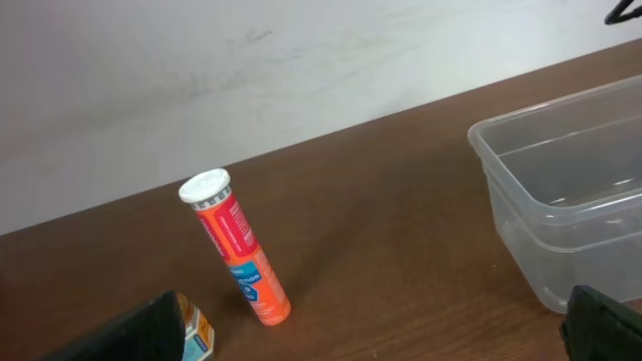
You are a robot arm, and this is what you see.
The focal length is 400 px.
[request] From the camera's view, which way should the gripper move to reach the white cap at <207, 182>: right or left?
[reply] left
[request] If the white cap at <207, 182> were moved to the opposite side of the gripper, would it then be to the right of the gripper from the camera's view?
[reply] yes
[request] A card covers exactly one half of the image, right or left. Which half must it be if the container at <624, 164> is showing?
[reply] left
[request] If only the right half of the picture were kept, would the container at <624, 164> be cropped out?
[reply] no
